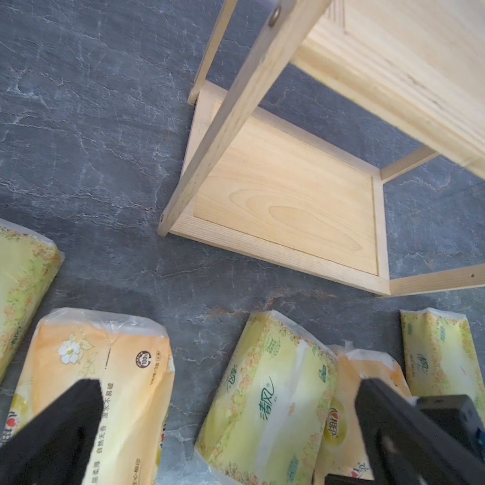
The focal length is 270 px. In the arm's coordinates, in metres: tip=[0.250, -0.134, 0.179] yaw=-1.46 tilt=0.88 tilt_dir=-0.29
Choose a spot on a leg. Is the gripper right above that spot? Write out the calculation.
Leg: pixel (294, 15)
Where the gripper would land: (151, 363)
Offset right in the image ≈ -0.001 m
Offset up in the image ≈ 0.104 m
Image right, in the arm's axes = (cos(yaw), sin(yaw)) = (cos(-1.46), sin(-1.46)) = (0.111, -0.994)
Image up, in the arm's axes = (-sin(yaw), cos(yaw)) = (0.994, 0.111)
Move = offset right × image right + offset up × image up = -0.001 × (0.111, -0.994) + 0.104 × (0.994, 0.111) = (0.103, 0.013) m
New position = tip + move = (0.250, -0.134) + (0.103, 0.013) = (0.353, -0.121) m
Length of the move = √(0.103² + 0.013²) = 0.104 m
Lined up (within 0.02 m)? 0.104 ≥ 0.02, so no
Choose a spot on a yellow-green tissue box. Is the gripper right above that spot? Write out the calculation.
Yellow-green tissue box: pixel (440, 354)
Where the gripper would land: (151, 363)
Offset right in the image ≈ 0.343 m
Offset up in the image ≈ -0.005 m, after correcting for the viewing angle (in raw pixels, the point is above the landing spot)
Image right, in the arm's axes = (cos(yaw), sin(yaw)) = (cos(-1.46), sin(-1.46)) = (0.111, -0.994)
Image up, in the arm's axes = (-sin(yaw), cos(yaw)) = (0.994, 0.111)
Move = offset right × image right + offset up × image up = 0.343 × (0.111, -0.994) + (-0.005) × (0.994, 0.111) = (0.033, -0.341) m
New position = tip + move = (0.250, -0.134) + (0.033, -0.341) = (0.283, -0.475) m
Length of the move = √(0.033² + (-0.341)²) = 0.343 m
Lined up (within 0.02 m)? 0.343 ≥ 0.02, so no
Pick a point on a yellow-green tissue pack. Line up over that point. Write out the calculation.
Yellow-green tissue pack: pixel (265, 421)
Where the gripper would land: (151, 363)
Offset right in the image ≈ 0.096 m
Offset up in the image ≈ -0.047 m
Image right, in the arm's axes = (cos(yaw), sin(yaw)) = (cos(-1.46), sin(-1.46)) = (0.111, -0.994)
Image up, in the arm's axes = (-sin(yaw), cos(yaw)) = (0.994, 0.111)
Move = offset right × image right + offset up × image up = 0.096 × (0.111, -0.994) + (-0.047) × (0.994, 0.111) = (-0.036, -0.101) m
New position = tip + move = (0.250, -0.134) + (-0.036, -0.101) = (0.214, -0.235) m
Length of the move = √((-0.036)² + (-0.101)²) = 0.107 m
Lined up already (within 0.02 m)? 0.107 ≥ 0.02, so no
